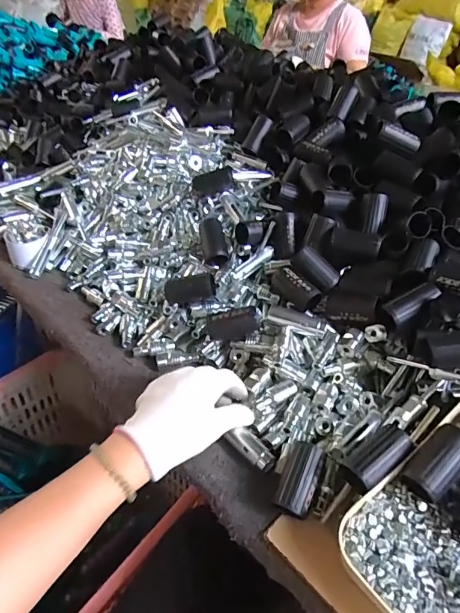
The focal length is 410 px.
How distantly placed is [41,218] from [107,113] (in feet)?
1.077

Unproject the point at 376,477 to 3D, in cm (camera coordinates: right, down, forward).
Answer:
(12.4, 14.4, 34.3)

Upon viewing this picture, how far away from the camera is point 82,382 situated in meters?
0.939

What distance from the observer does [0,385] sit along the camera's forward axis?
76.7 cm

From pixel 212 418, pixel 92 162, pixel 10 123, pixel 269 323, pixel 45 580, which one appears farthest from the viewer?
pixel 10 123

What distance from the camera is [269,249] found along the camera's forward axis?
22.90 inches

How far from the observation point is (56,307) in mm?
592

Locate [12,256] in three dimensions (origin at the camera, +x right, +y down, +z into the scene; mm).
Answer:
(-341, -79, 640)

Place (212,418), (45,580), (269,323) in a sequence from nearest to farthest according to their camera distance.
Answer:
(45,580) → (212,418) → (269,323)

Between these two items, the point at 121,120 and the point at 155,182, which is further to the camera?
the point at 121,120

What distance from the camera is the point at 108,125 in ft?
2.887

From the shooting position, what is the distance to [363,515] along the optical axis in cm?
33.5

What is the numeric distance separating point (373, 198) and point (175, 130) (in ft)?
1.418

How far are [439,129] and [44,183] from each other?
0.713 m

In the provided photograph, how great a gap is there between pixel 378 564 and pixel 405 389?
0.204 meters

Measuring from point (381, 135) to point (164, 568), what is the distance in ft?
2.171

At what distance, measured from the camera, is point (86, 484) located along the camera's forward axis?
1.097 ft

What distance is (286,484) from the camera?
36.5 cm

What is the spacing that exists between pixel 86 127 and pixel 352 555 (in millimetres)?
957

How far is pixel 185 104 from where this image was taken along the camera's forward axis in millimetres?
802

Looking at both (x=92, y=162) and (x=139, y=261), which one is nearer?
(x=139, y=261)

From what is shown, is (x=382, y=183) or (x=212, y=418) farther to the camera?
(x=382, y=183)

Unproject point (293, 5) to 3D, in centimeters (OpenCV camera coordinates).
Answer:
(28.5, -134.5, 181.5)
